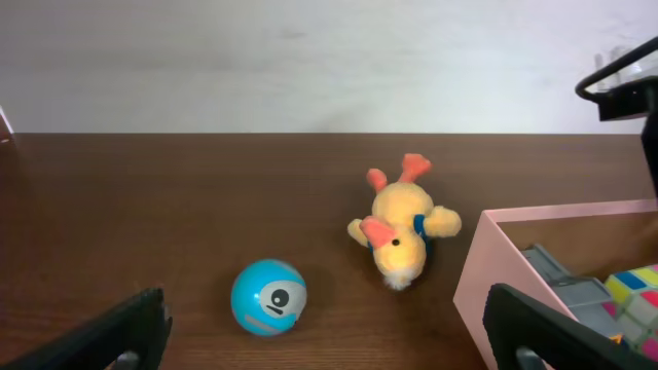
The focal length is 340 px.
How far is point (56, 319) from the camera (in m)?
0.277
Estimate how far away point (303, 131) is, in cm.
61.8
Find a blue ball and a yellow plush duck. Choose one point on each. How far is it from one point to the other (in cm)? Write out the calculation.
Blue ball: pixel (268, 293), depth ≈ 24.0 cm
Yellow plush duck: pixel (407, 221), depth ≈ 32.7 cm
Gap in the image plane ≈ 12.7 cm
Depth gap = 32.7 - 24.0 = 8.7 cm
Total distance = √(gap in the image plane² + depth gap²) = √(12.7² + 8.7²) = 15.4 cm
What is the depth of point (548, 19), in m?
0.542
